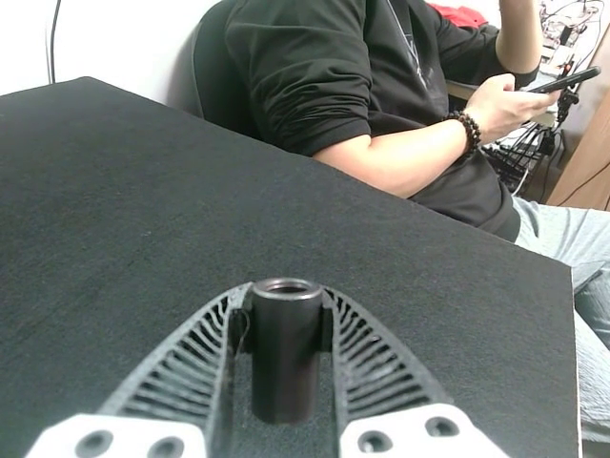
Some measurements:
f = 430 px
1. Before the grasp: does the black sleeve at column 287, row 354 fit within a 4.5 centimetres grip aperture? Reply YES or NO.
YES
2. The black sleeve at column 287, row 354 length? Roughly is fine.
about 4 centimetres
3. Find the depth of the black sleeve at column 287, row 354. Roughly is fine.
about 12 centimetres
